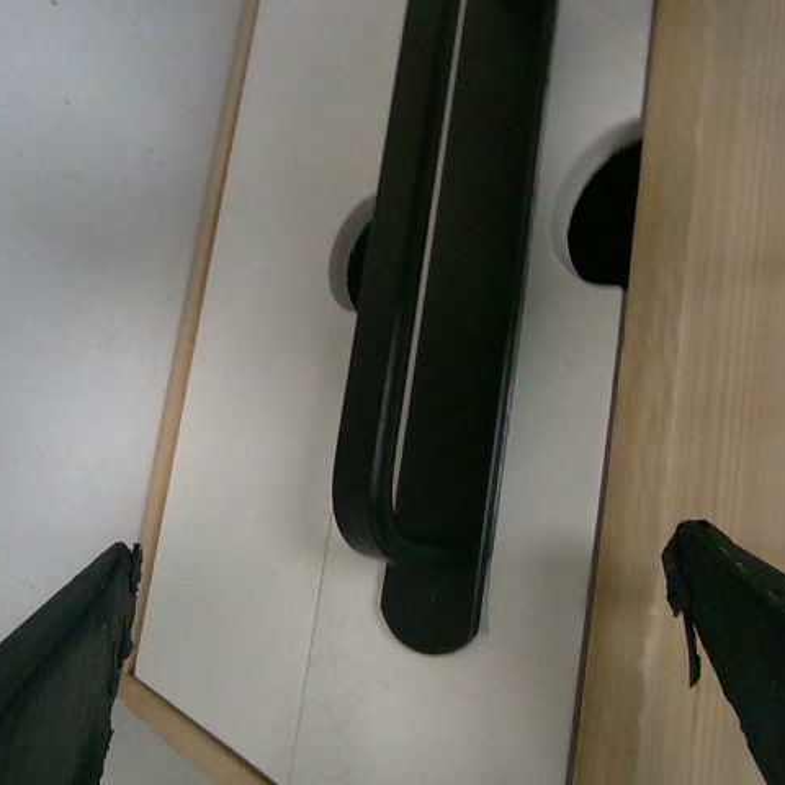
Q1. How big is the gap between the gripper tips and the light wood strip seen at <728, 434>?
A1. 0.087 metres

